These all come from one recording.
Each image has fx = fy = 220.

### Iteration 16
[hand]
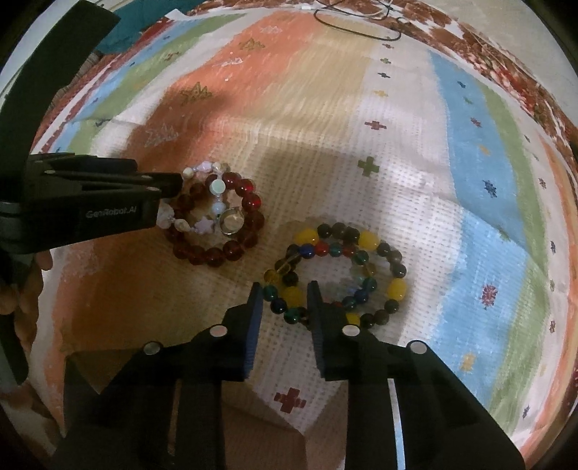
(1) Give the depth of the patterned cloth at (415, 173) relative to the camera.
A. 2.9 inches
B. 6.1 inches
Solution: B.
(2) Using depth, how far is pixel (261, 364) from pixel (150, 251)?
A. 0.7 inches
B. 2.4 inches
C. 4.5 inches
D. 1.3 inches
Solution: C.

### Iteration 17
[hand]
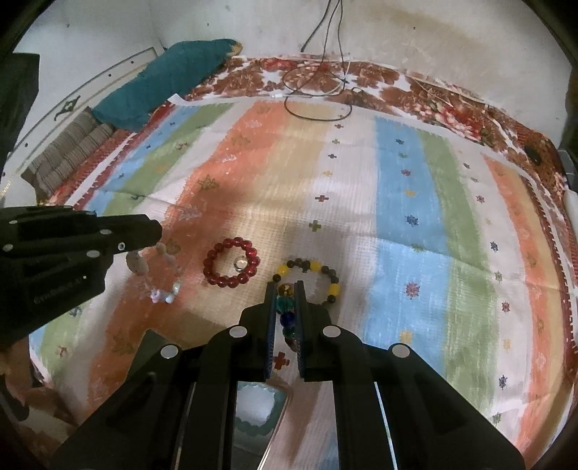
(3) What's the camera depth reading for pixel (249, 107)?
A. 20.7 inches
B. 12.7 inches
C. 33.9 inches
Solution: A.

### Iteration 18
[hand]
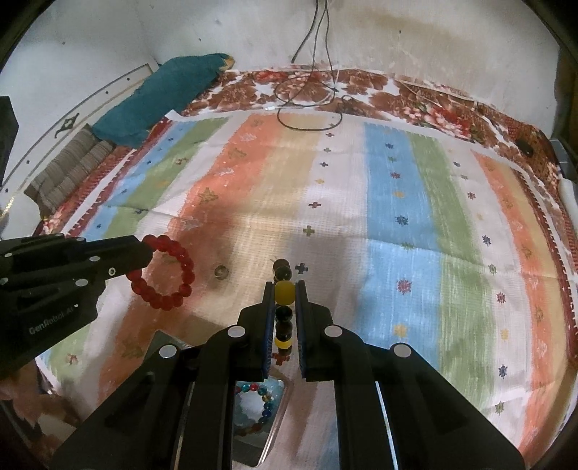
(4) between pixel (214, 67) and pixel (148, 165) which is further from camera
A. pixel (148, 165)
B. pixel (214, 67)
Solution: B.
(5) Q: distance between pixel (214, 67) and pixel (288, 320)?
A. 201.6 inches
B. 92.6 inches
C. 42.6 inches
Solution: C.
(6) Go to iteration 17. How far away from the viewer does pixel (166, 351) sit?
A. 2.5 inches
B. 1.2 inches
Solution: A.
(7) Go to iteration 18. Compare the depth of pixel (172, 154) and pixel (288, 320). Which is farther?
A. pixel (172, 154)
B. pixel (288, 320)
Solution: A.

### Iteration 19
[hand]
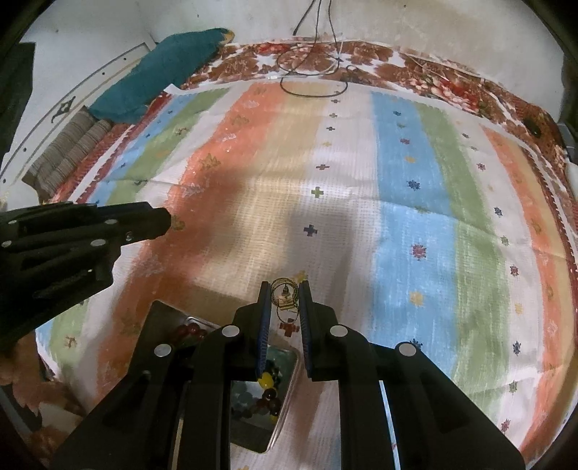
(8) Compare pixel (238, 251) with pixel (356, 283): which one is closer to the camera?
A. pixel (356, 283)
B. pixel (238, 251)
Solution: A.
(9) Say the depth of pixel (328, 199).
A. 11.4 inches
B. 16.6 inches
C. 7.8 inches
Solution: A.
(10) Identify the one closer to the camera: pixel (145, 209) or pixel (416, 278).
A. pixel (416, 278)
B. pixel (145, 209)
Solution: B.
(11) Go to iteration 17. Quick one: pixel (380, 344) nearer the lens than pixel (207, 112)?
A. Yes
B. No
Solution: A.

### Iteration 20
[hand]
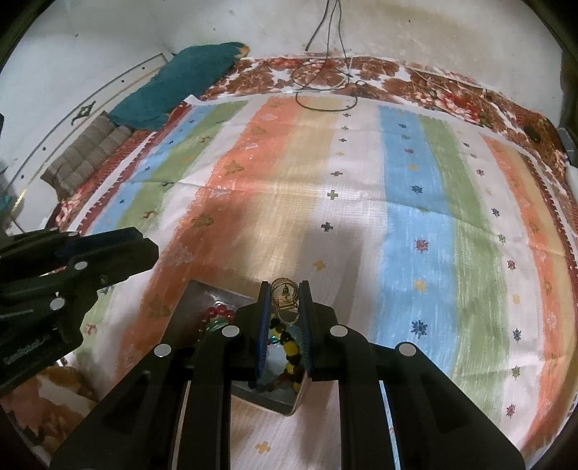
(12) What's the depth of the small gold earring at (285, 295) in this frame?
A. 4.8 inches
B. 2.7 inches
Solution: A.
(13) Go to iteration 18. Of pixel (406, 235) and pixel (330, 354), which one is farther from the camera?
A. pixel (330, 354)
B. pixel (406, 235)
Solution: B.
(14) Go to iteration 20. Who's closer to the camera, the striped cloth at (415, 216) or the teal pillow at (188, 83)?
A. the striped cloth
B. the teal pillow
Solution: A.

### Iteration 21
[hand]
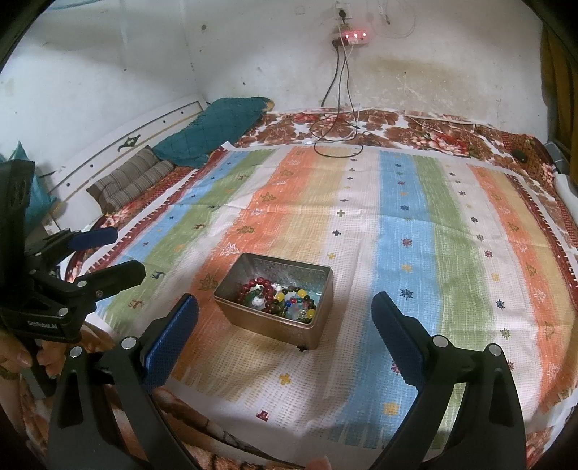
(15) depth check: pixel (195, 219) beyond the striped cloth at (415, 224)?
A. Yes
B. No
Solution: A.
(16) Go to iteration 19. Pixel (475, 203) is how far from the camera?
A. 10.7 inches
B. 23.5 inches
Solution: A.
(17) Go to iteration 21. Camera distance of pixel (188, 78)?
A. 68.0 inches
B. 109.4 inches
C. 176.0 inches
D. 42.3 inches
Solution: D.
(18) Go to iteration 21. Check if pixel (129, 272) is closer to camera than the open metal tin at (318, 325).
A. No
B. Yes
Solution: B.
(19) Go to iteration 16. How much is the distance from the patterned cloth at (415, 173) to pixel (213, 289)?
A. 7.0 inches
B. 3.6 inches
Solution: A.
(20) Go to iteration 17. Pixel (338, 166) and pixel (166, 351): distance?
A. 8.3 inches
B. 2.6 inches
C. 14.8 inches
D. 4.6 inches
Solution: C.
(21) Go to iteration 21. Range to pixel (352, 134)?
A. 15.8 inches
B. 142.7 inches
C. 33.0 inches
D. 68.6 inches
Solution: C.
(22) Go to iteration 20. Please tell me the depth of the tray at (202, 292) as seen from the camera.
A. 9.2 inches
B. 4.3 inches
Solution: A.
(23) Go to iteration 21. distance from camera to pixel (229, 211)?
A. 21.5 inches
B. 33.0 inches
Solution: A.
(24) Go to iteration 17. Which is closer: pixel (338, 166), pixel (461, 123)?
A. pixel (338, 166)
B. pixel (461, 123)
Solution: A.
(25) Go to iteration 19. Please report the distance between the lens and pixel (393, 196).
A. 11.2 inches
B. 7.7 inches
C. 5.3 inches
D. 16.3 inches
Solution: A.
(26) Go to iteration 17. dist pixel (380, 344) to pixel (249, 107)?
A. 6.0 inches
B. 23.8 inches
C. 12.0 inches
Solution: B.
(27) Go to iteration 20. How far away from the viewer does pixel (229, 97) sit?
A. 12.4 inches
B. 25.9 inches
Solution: B.
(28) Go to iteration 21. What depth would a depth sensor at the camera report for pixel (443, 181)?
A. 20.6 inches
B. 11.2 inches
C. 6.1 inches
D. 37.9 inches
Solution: A.
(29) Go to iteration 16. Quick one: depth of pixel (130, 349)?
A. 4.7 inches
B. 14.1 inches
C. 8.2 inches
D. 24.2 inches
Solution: A.
